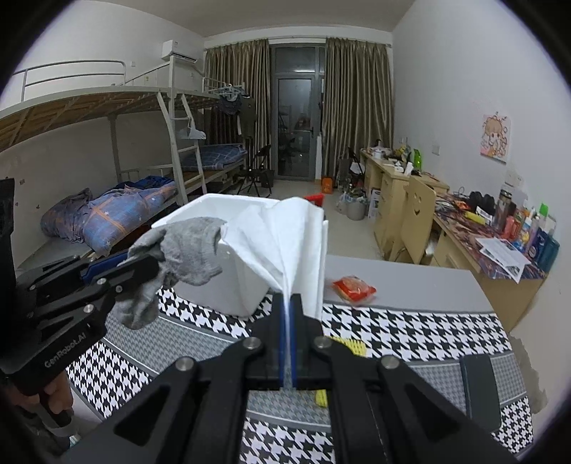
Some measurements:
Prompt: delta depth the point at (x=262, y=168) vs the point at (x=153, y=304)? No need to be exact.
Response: ~300 centimeters

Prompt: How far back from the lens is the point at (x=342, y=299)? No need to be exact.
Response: ~41 centimeters

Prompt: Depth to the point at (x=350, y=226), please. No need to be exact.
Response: ~238 centimeters

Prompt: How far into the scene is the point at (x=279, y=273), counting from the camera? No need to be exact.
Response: ~12 centimeters

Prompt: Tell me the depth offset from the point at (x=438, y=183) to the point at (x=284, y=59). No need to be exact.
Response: ~134 centimeters

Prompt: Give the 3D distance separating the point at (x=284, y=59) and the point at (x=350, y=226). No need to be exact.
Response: ~316 centimeters

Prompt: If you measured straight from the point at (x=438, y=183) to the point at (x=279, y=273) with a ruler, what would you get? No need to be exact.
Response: ~197 centimeters

